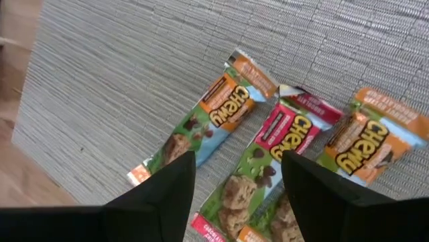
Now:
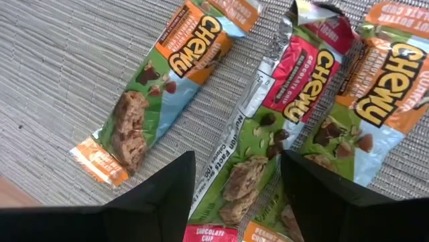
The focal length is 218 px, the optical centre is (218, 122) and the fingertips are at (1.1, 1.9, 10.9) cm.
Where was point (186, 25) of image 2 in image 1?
[224, 91]
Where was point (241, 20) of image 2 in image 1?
[264, 90]
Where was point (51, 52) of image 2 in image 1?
[114, 94]
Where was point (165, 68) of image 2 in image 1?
[206, 120]
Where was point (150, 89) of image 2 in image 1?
[193, 134]
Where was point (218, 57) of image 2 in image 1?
[245, 114]
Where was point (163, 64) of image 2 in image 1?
[204, 117]
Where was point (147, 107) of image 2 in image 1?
[190, 147]
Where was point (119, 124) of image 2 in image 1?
[167, 157]
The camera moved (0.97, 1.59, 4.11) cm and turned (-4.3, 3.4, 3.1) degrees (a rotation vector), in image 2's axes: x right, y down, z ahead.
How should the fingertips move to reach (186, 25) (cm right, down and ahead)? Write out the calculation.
In image 1: (224, 91)
Lens distortion: small
Corrected for the turn = (224, 91) rotated by (4.3, -3.4, -3.1) degrees = (209, 74)
Disparity in y = 74 − 25 = 49 px
Pixels from centre = 74 − 122 = -48 px
Depth = (focal length × move down − pixels from centre × move ahead) ÷ disparity = (218 × 1.59 − (-48) × 4.11) ÷ 49 = (346.62 − (-197.28)) ÷ 49 = 543.9 ÷ 49 = 11.1 cm
Right of the camera = (x − centre x) × depth ÷ focal length = (186 − 218) × 11.1 ÷ 218 = -1.6 cm
Down from the camera = (y − centre y) × depth ÷ focal length = (25 − 122) × 11.1 ÷ 218 = -4.9 cm
From the fingertips = (right, down, depth) − fingertips = (-1.6, -4.9, 11.1) − (1.1, 1.9, 10.9) = (-2.7, -6.8, 0.2) cm
Between the fingers? no
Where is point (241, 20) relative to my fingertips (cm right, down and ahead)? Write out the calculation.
In image 1: (264, 90)
Lens distortion: small
Corrected for the turn = (264, 90) rotated by (4.3, -3.4, -3.1) degrees = (249, 71)
Disparity in y = 71 − 20 = 51 px
Pixels from centre = 71 − 122 = -51 px
Depth = (focal length × move down − pixels from centre × move ahead) ÷ disparity = (218 × 1.59 − (-51) × 4.11) ÷ 51 = (346.62 − (-209.61)) ÷ 51 = 556.23 ÷ 51 = 10.9 cm
Right of the camera = (x − centre x) × depth ÷ focal length = (241 − 218) × 10.9 ÷ 218 = 1.2 cm
Down from the camera = (y − centre y) × depth ÷ focal length = (20 − 122) × 10.9 ÷ 218 = -5.1 cm
From the fingertips = (right, down, depth) − fingertips = (1.2, -5.1, 10.9) − (1.1, 1.9, 10.9) = (0.1, -7.0, 0.0) cm
Between the fingers? no
